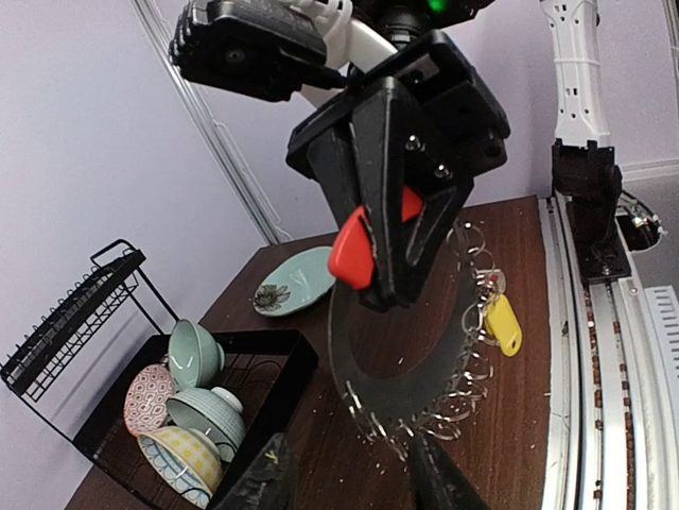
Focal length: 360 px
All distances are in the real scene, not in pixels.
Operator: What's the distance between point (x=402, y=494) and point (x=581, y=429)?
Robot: From point (x=402, y=494) to point (x=581, y=429) it is 17.9 centimetres.
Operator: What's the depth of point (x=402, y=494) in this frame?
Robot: From the viewpoint of this photo, point (x=402, y=494) is 28.6 centimetres away.
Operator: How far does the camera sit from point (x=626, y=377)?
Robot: Point (x=626, y=377) is at a depth of 27.1 centimetres.
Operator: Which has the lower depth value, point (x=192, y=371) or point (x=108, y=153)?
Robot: Comparing how far point (x=192, y=371) and point (x=108, y=153) are from the camera, the nearer is point (x=192, y=371).
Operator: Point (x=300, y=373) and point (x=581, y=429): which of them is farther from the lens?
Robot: Ranking point (x=300, y=373) and point (x=581, y=429) by depth, the farther comes out as point (x=300, y=373).
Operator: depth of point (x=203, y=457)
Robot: The distance from the camera to point (x=203, y=457) comes out to 31.2 centimetres.
